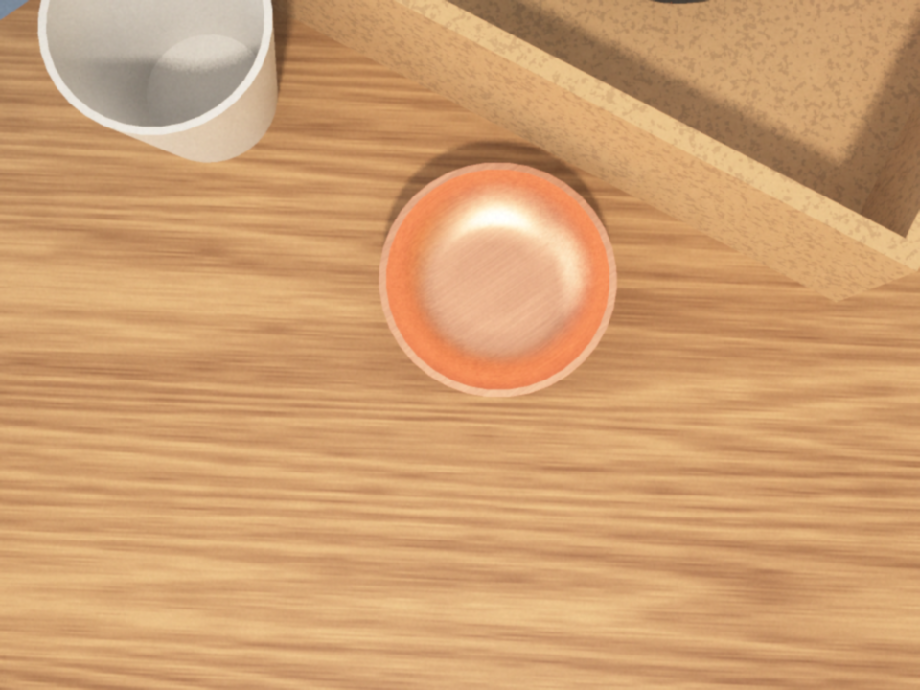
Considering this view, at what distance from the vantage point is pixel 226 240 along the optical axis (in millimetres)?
422

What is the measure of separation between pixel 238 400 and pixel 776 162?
0.27 meters

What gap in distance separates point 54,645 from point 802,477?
0.34 metres

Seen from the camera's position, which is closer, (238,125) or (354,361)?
(238,125)

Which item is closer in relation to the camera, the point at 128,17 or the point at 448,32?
the point at 448,32

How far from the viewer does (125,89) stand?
40.6cm

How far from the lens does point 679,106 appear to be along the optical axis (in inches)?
16.71

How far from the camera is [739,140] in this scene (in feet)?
1.39

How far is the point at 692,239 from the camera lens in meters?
0.42

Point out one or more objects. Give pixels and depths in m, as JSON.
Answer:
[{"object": "bowl", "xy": [497, 279], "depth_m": 0.415}]

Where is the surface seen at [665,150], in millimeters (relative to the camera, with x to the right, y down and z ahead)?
(79, -75, 357)

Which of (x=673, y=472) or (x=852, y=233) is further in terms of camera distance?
(x=673, y=472)

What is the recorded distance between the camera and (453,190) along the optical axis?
15.94 inches

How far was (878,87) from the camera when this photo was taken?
425mm

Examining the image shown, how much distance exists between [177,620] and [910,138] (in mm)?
382

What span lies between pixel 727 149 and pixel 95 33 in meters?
0.26

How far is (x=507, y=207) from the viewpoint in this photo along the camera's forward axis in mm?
414

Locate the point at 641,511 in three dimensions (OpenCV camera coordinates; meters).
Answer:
(0.080, 0.073, 0.408)
